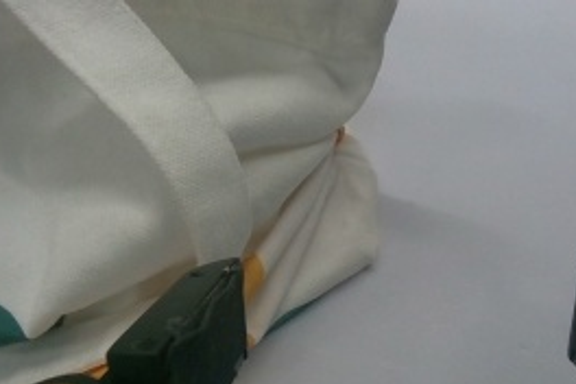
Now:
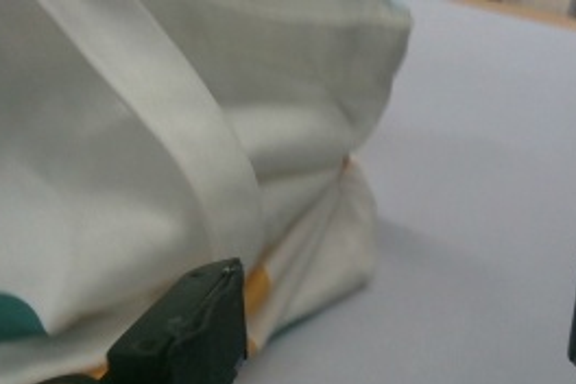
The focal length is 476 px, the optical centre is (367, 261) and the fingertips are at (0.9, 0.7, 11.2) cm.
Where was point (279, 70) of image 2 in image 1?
[258, 36]
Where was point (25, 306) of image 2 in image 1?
[2, 311]
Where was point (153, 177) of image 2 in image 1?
[126, 166]
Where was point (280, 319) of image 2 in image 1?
[278, 309]
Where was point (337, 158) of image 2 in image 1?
[329, 129]
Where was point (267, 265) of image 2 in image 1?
[260, 252]
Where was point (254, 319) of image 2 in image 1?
[251, 313]
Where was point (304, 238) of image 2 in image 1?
[299, 221]
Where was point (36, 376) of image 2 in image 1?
[24, 381]
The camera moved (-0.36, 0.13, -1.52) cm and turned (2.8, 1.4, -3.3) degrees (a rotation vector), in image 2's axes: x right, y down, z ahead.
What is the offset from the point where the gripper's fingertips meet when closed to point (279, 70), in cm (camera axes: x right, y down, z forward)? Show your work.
Same point in image 1: (258, 36)
Lens distortion: small
Corrected for the turn = (258, 36) rotated by (-2.8, -1.4, 3.3) degrees = (261, 57)
Shift in x = 261 - 279 = -18 px
Pixels from centre = 261 - 367 = -106 px
Depth = (focal length × move right - pixels from centre × move ahead) / shift = (476 × (-0.36) - (-106) × (-1.52)) / (-18) = (-171.36 - 161.12) / (-18) = -332.48 / (-18) = 18.5 cm
Right of the camera = (x - centre x) × depth / focal length = (279 - 367) × 18.5 / 476 = -3.4 cm
Down from the camera = (y - centre y) × depth / focal length = (70 - 261) × 18.5 / 476 = -7.4 cm
From the fingertips = (right, down, depth) - fingertips = (-3.4, -7.4, 18.5) - (0.9, 0.7, 11.2) = (-4.3, -8.1, 7.3) cm
Would closing now pinch that exact spot? no
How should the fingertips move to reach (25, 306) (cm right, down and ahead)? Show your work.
Same point in image 1: (2, 311)
Lens distortion: small
Corrected for the turn = (2, 311) rotated by (-2.8, -1.4, 3.3) degrees = (-22, 314)
Shift in x = -22 - 25 = -47 px
Pixels from centre = -22 - 367 = -389 px
Depth = (focal length × move right - pixels from centre × move ahead) / shift = (476 × (-0.36) - (-389) × (-1.52)) / (-47) = (-171.36 - 591.28) / (-47) = -762.64 / (-47) = 16.2 cm
Right of the camera ≈ -11.8 cm
Down from the camera ≈ 1.6 cm
From the fingertips = (right, down, depth) - fingertips = (-11.8, 1.6, 16.2) - (0.9, 0.7, 11.2) = (-12.7, 0.9, 5.0) cm
Would closing now pinch that exact spot? no
